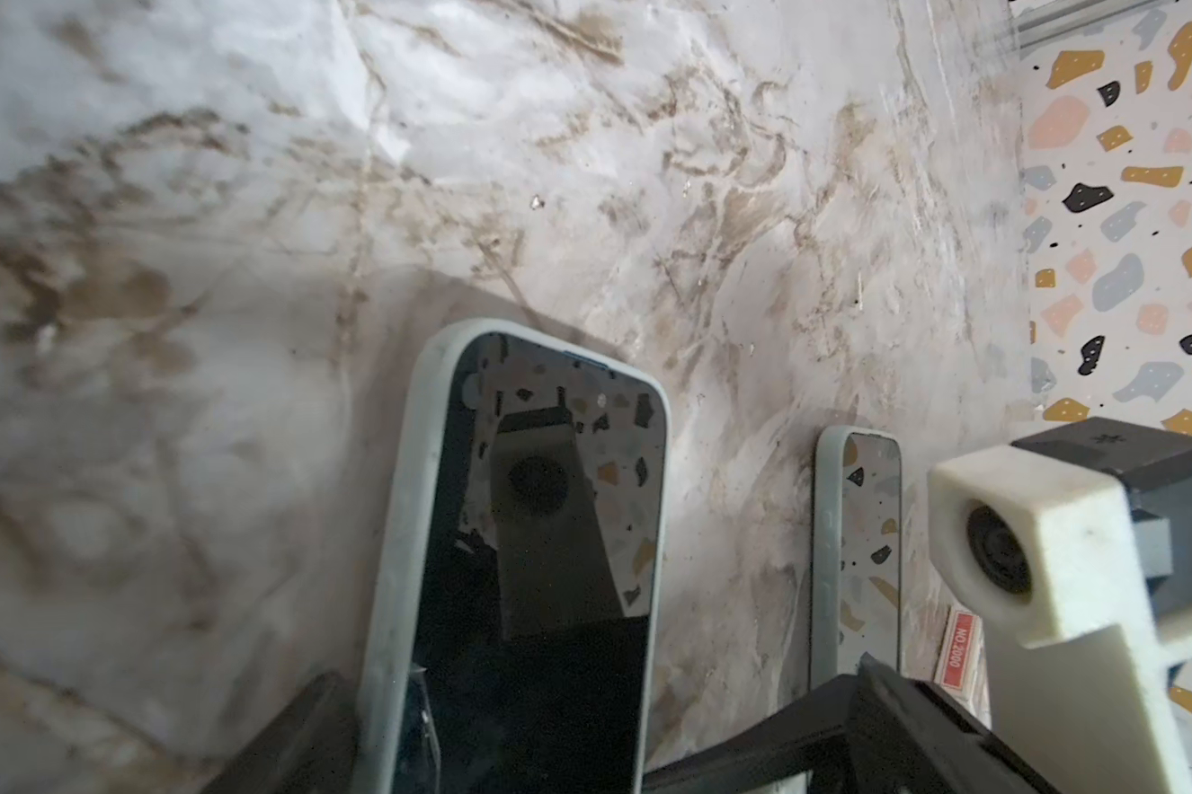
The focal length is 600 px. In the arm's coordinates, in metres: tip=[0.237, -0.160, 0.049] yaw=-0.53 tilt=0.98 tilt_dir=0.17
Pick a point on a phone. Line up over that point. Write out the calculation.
Phone: pixel (519, 569)
Where the gripper would land: (501, 659)
Gap right in the image ≈ 0.004 m
Gap up in the image ≈ 0.014 m
Image right, in the arm's axes = (cos(yaw), sin(yaw)) = (cos(-0.53), sin(-0.53)) = (0.863, -0.506)
Image up, in the arm's axes = (-sin(yaw), cos(yaw)) = (0.506, 0.863)
Move = gap right × image right + gap up × image up = 0.004 × (0.863, -0.506) + 0.014 × (0.506, 0.863) = (0.011, 0.010) m
Target = tip + move = (0.237, -0.160) + (0.011, 0.010) = (0.248, -0.150) m
Distance to move = √(0.011² + 0.010²) = 0.015 m
Already lined up (within 0.02 m)? 0.015 < 0.02, so yes
